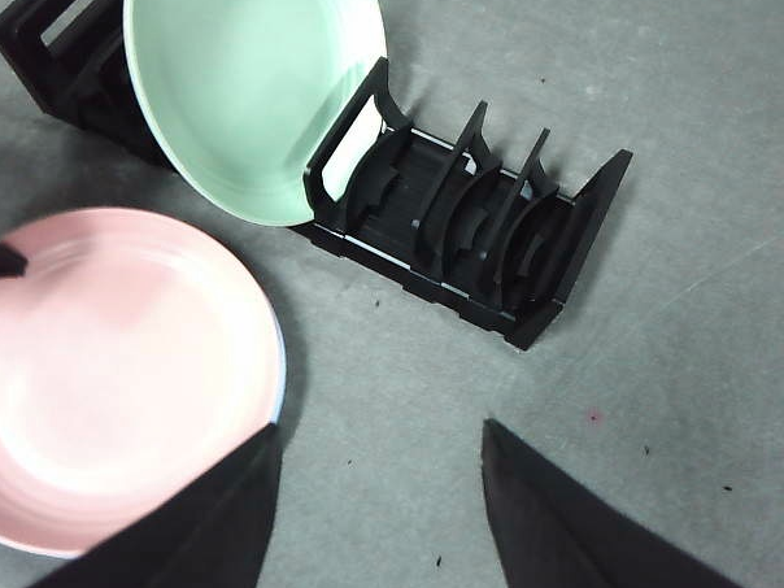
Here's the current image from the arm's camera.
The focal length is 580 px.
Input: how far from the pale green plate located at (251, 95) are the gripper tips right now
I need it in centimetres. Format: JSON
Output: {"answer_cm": 31.2}
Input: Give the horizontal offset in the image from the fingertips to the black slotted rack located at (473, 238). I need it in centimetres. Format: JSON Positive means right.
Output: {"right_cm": 6.6}
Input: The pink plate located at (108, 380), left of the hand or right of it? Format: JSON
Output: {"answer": "left"}
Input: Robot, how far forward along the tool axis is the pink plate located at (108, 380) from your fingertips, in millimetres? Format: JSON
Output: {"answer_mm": 217}
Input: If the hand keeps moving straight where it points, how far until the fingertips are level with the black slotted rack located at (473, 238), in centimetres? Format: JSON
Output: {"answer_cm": 29.2}
